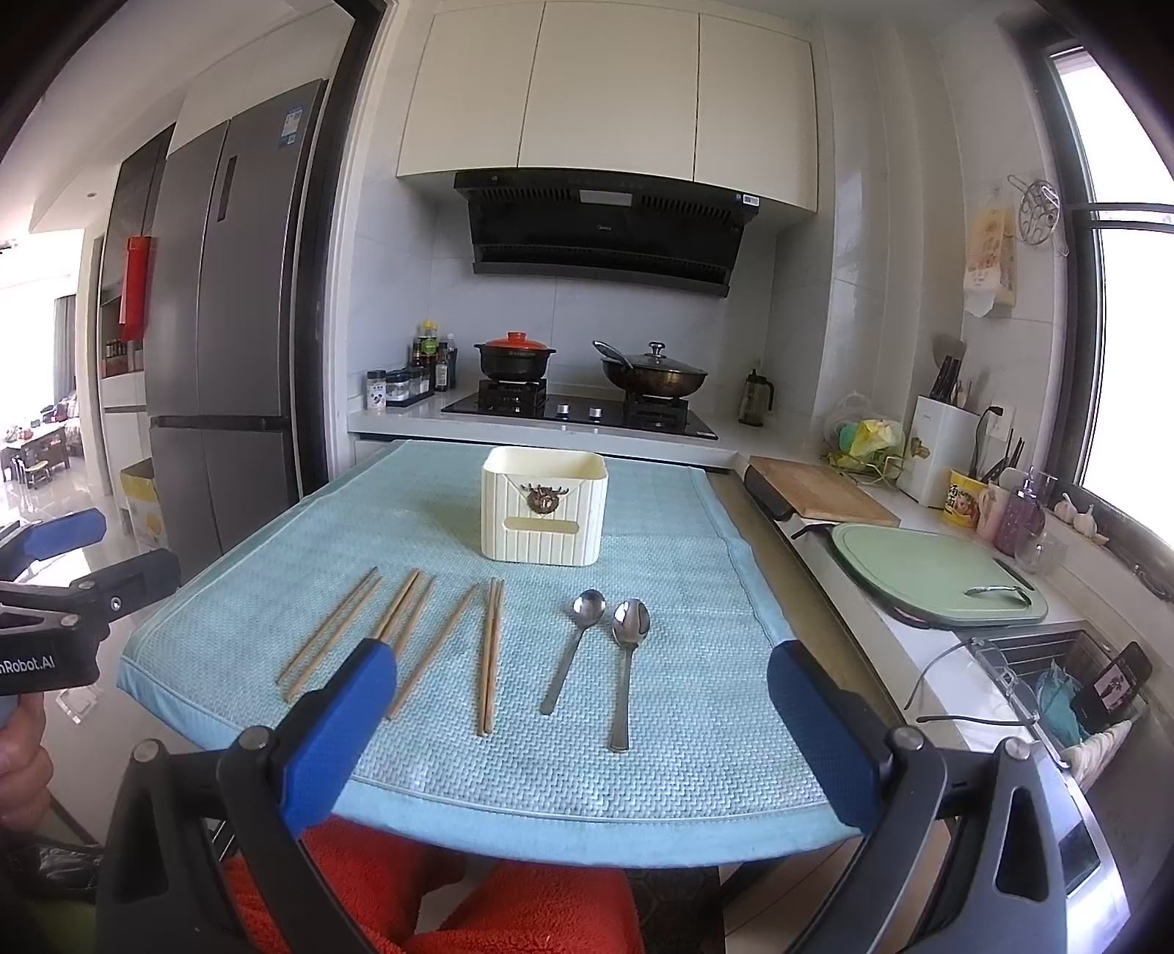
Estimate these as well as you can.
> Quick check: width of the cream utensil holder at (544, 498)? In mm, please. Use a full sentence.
Width-wise, the cream utensil holder at (544, 498) comes in at 158 millimeters.
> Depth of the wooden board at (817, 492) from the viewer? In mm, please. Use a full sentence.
The wooden board at (817, 492) appears at a camera distance of 760 millimeters.
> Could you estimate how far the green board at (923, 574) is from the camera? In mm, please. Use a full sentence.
From the viewpoint of this photo, the green board at (923, 574) is 485 millimeters away.
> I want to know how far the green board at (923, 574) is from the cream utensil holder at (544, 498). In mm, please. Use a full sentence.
The distance from the green board at (923, 574) to the cream utensil holder at (544, 498) is 535 millimeters.
